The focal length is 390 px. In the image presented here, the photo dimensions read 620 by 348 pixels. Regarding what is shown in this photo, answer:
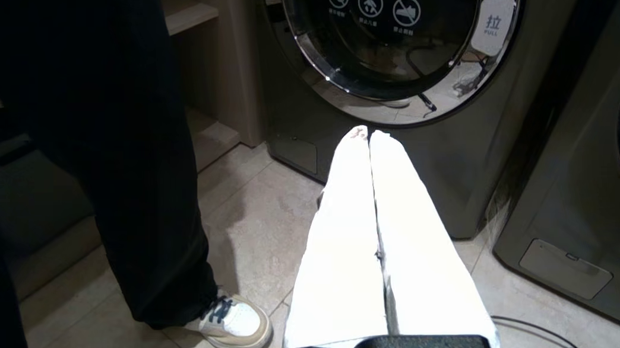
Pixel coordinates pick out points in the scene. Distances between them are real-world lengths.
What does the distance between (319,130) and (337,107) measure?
0.12m

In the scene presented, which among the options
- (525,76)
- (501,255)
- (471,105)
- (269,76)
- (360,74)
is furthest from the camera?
(269,76)

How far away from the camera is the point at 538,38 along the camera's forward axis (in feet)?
2.01

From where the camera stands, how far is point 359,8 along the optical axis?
764mm

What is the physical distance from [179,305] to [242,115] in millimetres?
633

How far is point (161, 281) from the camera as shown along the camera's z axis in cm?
65.3

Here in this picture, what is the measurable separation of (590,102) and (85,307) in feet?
3.58

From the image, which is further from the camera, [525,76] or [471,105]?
[471,105]

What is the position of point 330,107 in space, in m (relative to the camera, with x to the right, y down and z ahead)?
(0.050, -0.164, 0.953)

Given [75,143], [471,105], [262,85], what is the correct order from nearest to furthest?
[75,143] → [471,105] → [262,85]

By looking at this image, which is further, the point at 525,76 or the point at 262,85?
the point at 262,85

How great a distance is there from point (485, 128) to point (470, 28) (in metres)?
0.20

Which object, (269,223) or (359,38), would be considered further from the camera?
(269,223)

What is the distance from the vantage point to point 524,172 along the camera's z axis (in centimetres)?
82.0

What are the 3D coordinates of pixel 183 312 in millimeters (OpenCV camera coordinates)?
(-244, 269, 774)

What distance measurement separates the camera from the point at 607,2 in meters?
0.55

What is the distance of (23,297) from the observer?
909 millimetres

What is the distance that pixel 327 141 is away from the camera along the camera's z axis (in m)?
1.03

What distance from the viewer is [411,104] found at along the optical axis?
80.9 centimetres

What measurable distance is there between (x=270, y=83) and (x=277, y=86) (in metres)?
0.02

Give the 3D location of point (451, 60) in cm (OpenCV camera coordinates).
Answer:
(26.2, -21.2, 71.0)

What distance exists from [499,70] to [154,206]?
607 mm

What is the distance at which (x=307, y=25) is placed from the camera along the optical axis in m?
0.85
